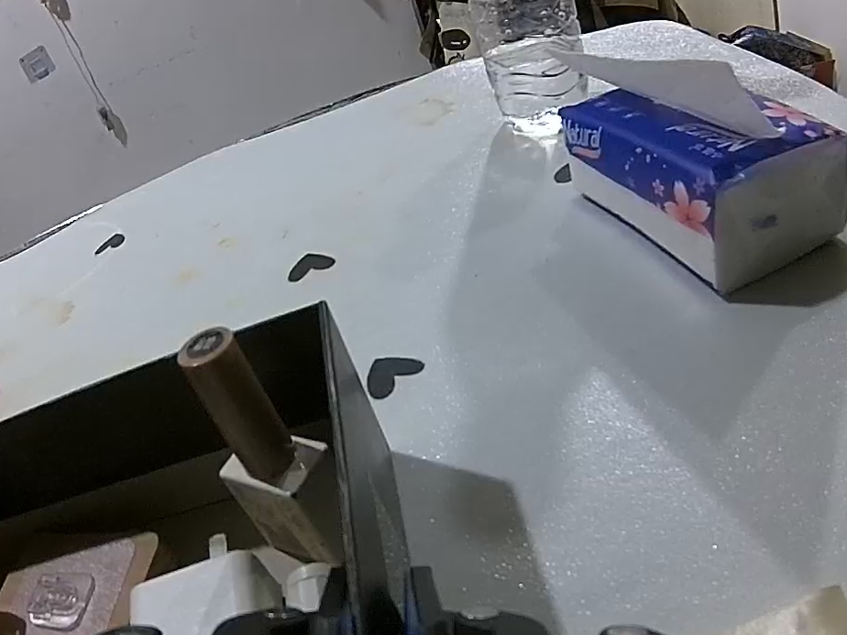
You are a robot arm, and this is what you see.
With the blue tissue pack as reference, answer right or left: where is the brown cap seen at column 214, row 365 in the image?
Answer: left
Keeping the camera still, which direction would the white charger block seen at column 189, row 601 have to move to be centred left-to-right in the image? Answer left or right.
Answer: right
Which direction in the image, down or up, should the brown cap seen at column 214, row 365 be moved toward the blue tissue pack?
Answer: up
With respect to the image's vertical axis, is the white charger block seen at column 189, row 601 displaced down or up from the brown cap seen at column 214, row 365?
Answer: down
